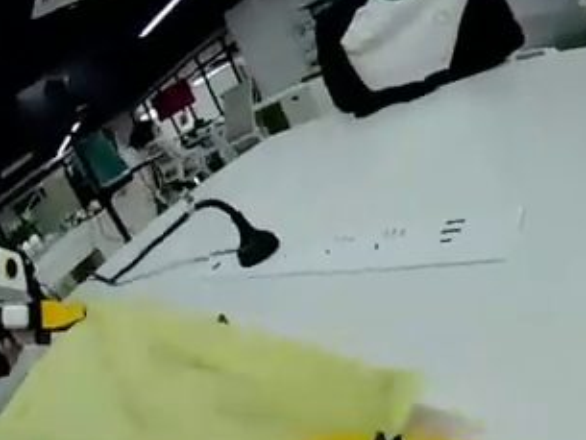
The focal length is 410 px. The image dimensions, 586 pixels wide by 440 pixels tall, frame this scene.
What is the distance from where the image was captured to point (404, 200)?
0.973 ft

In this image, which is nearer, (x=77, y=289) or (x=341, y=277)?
(x=341, y=277)

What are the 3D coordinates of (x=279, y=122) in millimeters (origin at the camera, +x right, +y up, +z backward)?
(-143, 879, -3608)

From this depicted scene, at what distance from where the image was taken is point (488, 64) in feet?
2.20

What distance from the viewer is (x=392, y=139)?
1.556 ft

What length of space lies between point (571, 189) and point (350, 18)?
82.6 cm

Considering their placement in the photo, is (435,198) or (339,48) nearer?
(435,198)

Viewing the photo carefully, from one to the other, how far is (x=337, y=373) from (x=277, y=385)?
24 millimetres

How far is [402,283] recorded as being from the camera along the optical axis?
20.5 cm

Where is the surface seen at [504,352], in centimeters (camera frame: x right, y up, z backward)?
(7.7, -5.0, -13.0)

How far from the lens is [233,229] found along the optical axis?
45.5cm

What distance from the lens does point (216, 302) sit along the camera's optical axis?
304 mm

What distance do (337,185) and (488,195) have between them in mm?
187

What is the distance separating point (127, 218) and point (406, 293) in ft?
7.18

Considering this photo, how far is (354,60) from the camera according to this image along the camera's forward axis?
0.88m

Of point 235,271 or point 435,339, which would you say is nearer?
point 435,339

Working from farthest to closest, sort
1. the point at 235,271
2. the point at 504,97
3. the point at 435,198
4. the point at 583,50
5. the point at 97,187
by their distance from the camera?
the point at 97,187, the point at 583,50, the point at 504,97, the point at 235,271, the point at 435,198

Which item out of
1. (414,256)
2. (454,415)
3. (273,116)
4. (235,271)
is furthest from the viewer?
(273,116)

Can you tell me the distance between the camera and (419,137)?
429 mm

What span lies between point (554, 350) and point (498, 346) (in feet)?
0.07

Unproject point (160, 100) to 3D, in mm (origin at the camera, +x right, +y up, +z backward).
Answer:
(-1816, 1564, -5063)

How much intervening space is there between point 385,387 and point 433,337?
0.04 meters

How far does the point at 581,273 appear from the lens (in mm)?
140
